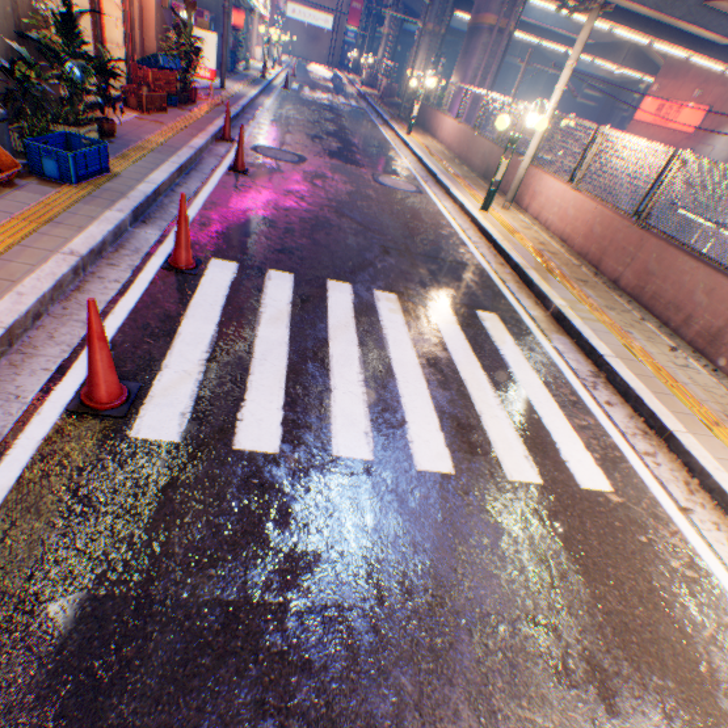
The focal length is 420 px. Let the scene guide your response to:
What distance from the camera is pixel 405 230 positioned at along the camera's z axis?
339 inches

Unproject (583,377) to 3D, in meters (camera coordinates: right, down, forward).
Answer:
(2.76, 0.18, 5.44)

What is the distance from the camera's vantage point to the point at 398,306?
5.72 m

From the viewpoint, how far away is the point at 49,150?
5.36 m

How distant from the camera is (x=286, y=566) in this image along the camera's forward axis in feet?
8.04

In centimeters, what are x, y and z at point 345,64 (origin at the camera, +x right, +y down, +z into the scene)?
(-278, -4241, 6208)

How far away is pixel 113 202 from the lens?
216 inches

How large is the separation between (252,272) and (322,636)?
4.34 meters

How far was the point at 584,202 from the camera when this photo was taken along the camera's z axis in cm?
954

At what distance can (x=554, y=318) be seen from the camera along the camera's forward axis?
6.70 meters

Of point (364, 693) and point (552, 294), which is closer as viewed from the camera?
point (364, 693)

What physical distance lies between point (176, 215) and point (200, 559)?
17.7ft

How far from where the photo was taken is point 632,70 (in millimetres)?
36314

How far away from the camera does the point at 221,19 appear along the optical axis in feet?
68.0

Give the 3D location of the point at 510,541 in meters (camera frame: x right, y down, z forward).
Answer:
(1.07, 1.30, 3.06)

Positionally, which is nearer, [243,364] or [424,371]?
[243,364]

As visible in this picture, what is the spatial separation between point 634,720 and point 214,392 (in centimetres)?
346

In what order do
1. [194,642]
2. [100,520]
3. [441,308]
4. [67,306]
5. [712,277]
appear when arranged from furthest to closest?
[712,277], [441,308], [67,306], [100,520], [194,642]

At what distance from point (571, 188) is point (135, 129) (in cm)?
962

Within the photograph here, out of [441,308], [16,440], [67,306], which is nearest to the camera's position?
[16,440]

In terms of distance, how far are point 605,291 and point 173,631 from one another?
8426 millimetres

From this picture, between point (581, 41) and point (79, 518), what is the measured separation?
12.4m
